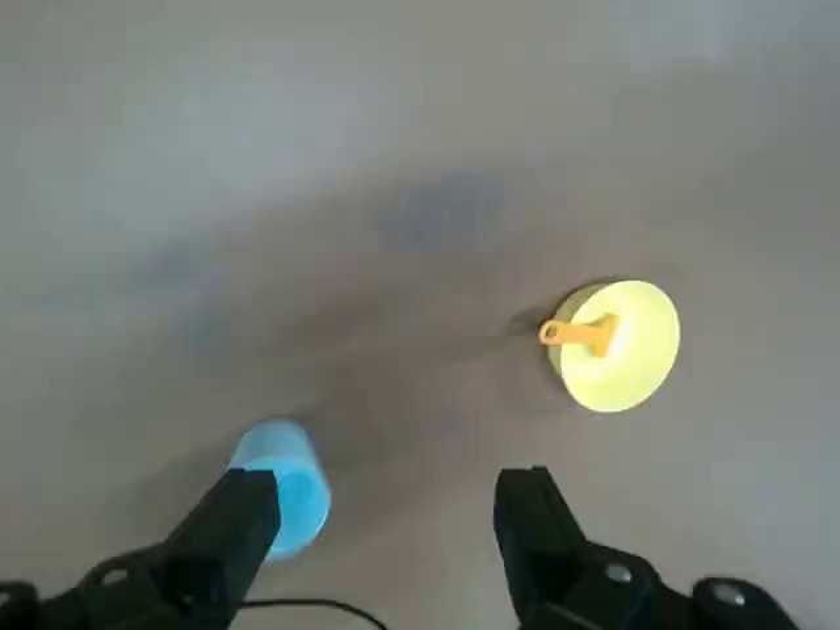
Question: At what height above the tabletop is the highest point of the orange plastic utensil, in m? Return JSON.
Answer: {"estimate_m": 0.040}

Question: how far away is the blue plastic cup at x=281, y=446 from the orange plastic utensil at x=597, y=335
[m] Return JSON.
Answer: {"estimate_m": 0.282}

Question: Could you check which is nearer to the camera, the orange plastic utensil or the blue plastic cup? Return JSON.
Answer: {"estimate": "blue plastic cup"}

